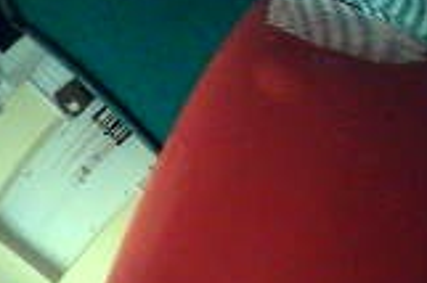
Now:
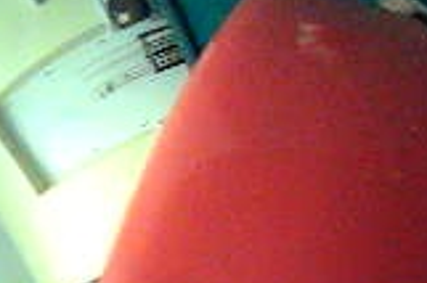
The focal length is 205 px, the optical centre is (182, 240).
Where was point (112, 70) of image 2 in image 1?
[82, 154]
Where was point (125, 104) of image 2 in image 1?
[104, 181]
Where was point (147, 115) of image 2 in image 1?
[126, 184]
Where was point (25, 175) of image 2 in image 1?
[37, 271]
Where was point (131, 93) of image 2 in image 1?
[105, 170]
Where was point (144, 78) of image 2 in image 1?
[111, 153]
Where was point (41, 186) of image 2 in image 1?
[54, 277]
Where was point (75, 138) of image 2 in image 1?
[71, 225]
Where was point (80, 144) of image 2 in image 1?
[77, 228]
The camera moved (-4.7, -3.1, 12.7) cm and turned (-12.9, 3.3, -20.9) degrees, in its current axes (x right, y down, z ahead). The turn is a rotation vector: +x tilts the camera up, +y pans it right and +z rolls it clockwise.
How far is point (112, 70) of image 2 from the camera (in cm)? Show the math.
In image 1: (82, 154)
Lens distortion: too large to triangulate
Depth by eye ≈ 187.3 cm
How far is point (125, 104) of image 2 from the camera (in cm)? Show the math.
In image 1: (104, 181)
Lens distortion: too large to triangulate
Depth by eye ≈ 216.7 cm
